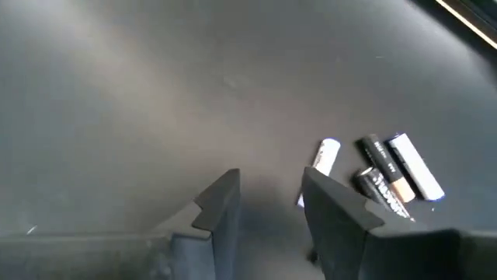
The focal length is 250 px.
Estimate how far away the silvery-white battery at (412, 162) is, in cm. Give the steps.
True size ≈ 4.4 cm
Opposite edges: (395, 136), (437, 199)
Size in the image = √((437 - 395)² + (199 - 136)²) = 76 px
Distance = focal length · true size / size in the image = 250 · 4.4 / 76 = 14.5 cm
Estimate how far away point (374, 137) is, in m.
0.15
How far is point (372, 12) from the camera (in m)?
0.19
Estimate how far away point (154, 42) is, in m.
0.17
